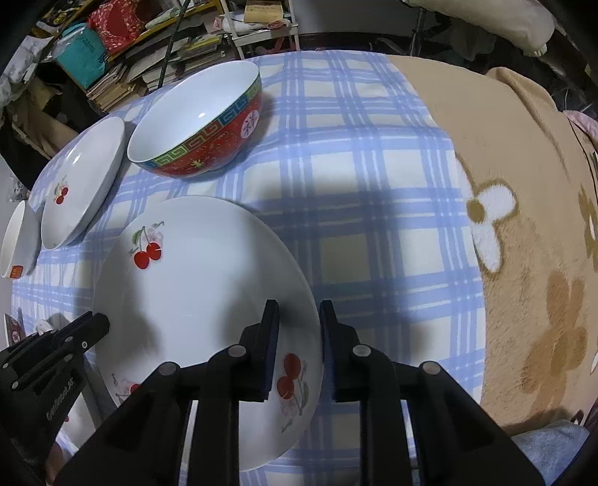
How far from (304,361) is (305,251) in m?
0.063

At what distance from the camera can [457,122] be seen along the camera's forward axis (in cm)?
15.0

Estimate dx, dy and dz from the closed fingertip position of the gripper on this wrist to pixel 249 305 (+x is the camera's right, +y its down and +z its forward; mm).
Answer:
(-30, -3, 2)

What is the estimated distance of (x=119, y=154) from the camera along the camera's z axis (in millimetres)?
164

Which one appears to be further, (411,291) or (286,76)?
(286,76)

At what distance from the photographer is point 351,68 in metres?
0.184

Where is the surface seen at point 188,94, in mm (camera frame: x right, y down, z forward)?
(-93, -130, 147)

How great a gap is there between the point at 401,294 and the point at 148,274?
0.174 meters

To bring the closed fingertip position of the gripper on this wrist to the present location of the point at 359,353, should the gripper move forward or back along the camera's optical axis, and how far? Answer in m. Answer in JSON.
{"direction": "back", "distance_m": 0.055}

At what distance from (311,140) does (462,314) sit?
0.494ft

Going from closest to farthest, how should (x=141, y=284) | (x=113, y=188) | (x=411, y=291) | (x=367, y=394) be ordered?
(x=367, y=394), (x=411, y=291), (x=141, y=284), (x=113, y=188)

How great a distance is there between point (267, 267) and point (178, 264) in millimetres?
70

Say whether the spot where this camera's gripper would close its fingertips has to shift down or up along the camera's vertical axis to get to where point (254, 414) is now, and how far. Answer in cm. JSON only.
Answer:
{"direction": "down", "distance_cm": 6.3}

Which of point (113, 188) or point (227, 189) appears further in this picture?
point (113, 188)

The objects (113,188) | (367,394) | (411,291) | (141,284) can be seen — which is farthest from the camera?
(113,188)

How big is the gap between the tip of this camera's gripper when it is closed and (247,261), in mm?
42

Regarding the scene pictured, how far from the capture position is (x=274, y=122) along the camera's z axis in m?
0.158

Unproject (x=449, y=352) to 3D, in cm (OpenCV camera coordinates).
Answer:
(9.3, 6.4, 10.8)

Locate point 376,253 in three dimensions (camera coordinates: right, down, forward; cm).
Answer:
(4.6, 0.3, 12.9)

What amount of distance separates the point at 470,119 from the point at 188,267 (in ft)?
0.919

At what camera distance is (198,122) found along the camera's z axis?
0.160 metres

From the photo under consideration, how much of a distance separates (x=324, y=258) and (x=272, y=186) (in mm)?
57

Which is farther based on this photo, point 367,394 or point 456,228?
point 456,228

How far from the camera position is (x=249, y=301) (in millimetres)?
132

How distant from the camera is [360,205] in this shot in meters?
0.136

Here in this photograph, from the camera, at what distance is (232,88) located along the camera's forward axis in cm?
14.4

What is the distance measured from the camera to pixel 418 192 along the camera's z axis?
13.2 centimetres
